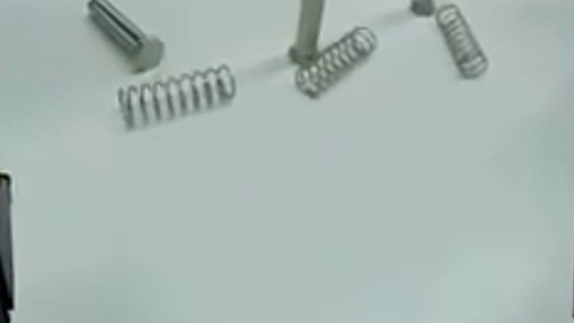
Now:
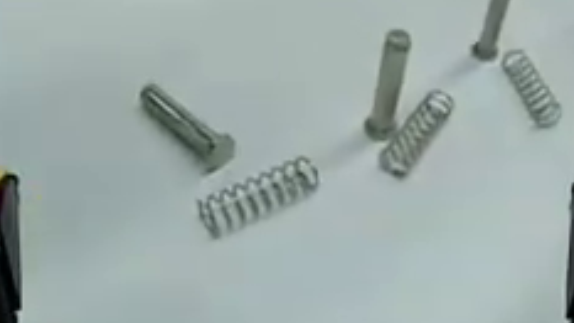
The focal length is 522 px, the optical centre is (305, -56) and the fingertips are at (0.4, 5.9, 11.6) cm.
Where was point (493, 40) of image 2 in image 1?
out of view
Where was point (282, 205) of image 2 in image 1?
[197, 108]
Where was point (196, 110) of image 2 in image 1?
[132, 17]
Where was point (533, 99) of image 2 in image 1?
[458, 48]
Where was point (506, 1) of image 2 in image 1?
out of view
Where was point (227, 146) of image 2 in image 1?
[156, 49]
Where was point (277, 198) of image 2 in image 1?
[193, 100]
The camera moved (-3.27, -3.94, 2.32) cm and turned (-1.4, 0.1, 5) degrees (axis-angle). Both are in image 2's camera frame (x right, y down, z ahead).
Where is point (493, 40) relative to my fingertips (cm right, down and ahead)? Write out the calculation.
Match in image 1: out of view, so can't triangulate
Depth by eye ~ 29.2 cm
Right of the camera ~ 11.2 cm
Down from the camera ~ 5.7 cm
From the fingertips = (right, down, depth) - fingertips = (11.2, 5.7, 29.2) - (0.4, 5.9, 11.6) = (10.8, -0.2, 17.6) cm
Between the fingers? no
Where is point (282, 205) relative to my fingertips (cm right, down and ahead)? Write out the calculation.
Match in image 1: (197, 108)
Lens distortion: too large to triangulate
Depth by eye ~ 20.4 cm
Right of the camera ~ -1.0 cm
Down from the camera ~ 11.2 cm
From the fingertips = (right, down, depth) - fingertips = (-1.0, 11.2, 20.4) - (0.4, 5.9, 11.6) = (-1.4, 5.3, 8.8) cm
Between the fingers? no
